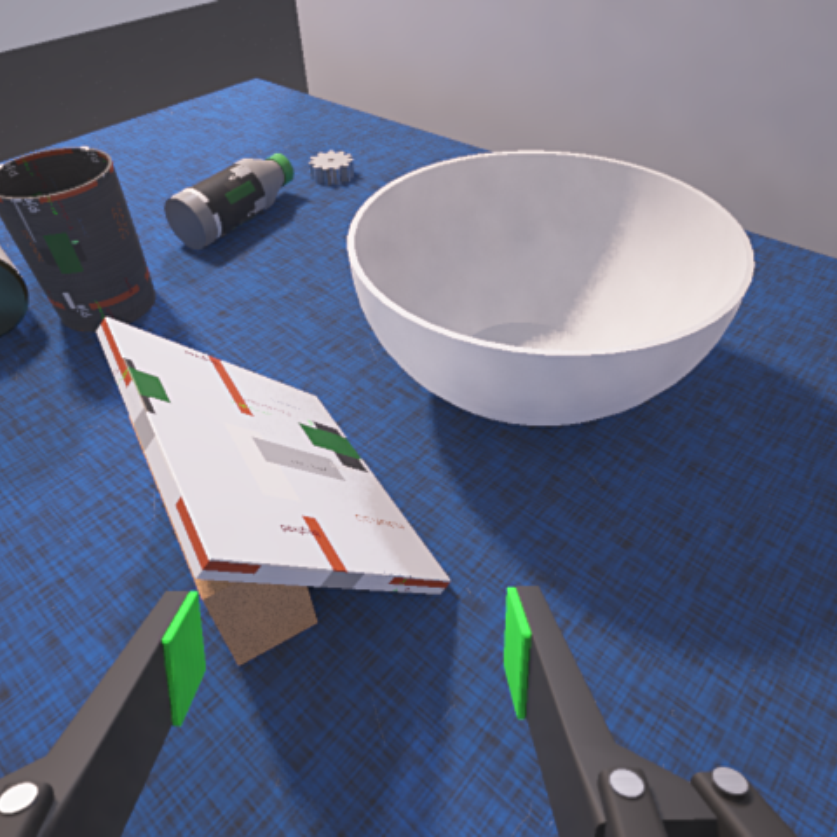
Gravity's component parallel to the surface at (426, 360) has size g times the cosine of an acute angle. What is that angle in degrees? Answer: 10
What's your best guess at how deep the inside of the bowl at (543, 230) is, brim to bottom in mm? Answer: 104
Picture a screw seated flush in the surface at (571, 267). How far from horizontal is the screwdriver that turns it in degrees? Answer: 41
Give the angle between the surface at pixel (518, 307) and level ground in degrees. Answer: 37
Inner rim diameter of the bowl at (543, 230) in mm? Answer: 224
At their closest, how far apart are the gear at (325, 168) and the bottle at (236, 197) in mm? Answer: 30
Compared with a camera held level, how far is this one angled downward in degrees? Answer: 45
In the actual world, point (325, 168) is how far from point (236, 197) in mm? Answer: 124
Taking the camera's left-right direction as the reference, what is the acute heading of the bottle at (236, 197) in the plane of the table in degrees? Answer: 58
